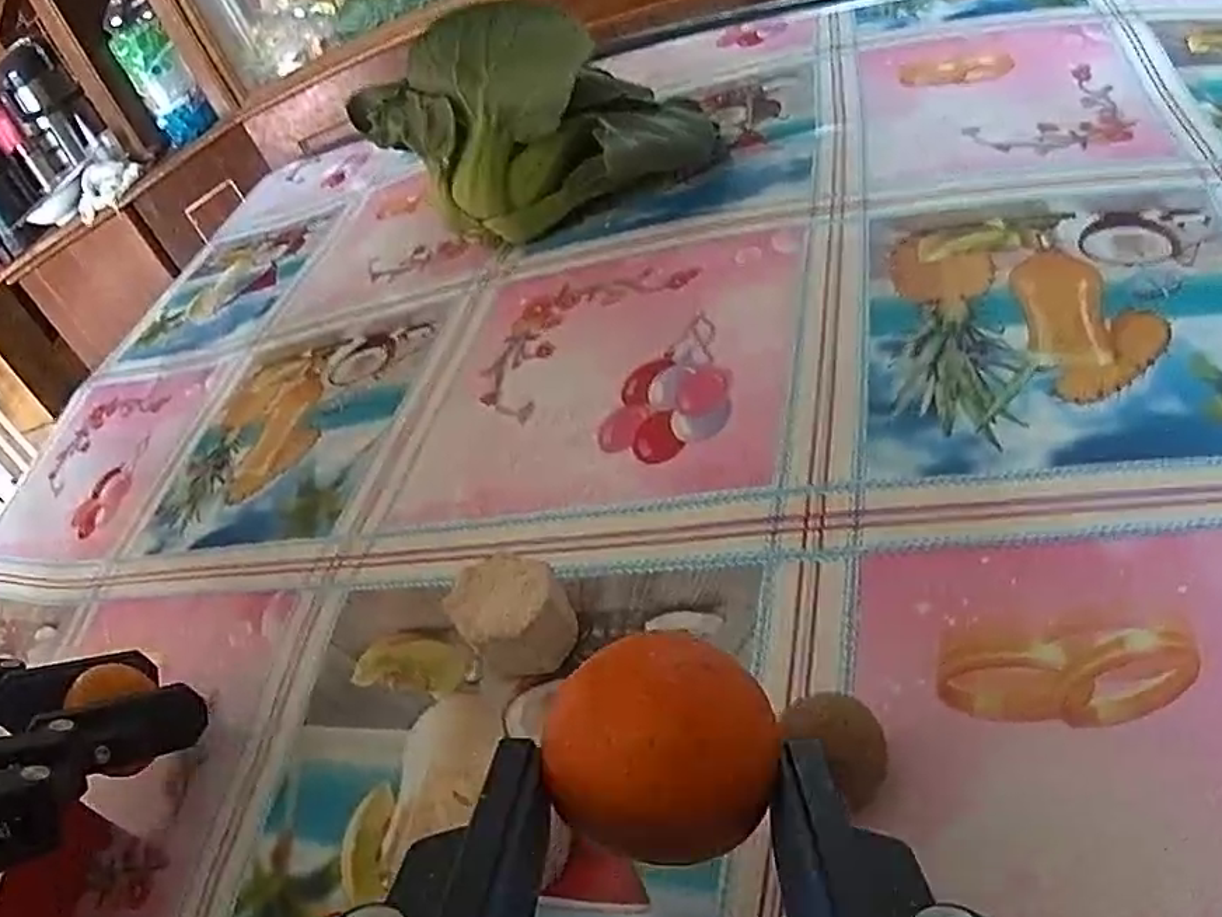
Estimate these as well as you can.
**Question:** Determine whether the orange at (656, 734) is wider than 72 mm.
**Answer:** No.

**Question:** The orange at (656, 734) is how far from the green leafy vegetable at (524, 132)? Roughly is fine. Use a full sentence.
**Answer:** The distance of the green leafy vegetable at (524, 132) from the orange at (656, 734) is about 279 mm.

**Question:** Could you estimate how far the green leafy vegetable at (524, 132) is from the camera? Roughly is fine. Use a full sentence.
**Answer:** By my estimate, the green leafy vegetable at (524, 132) is 307 mm from the camera.

